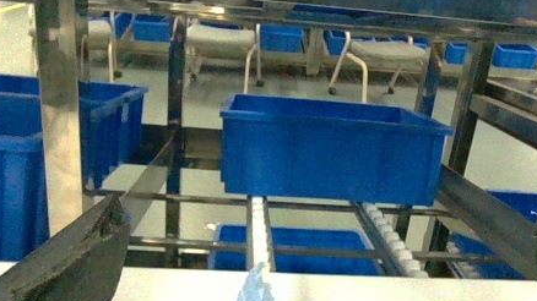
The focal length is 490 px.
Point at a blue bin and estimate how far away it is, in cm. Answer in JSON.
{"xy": [299, 147], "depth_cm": 99.2}
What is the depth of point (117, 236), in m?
0.098
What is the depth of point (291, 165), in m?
0.998
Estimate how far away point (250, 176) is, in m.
0.997
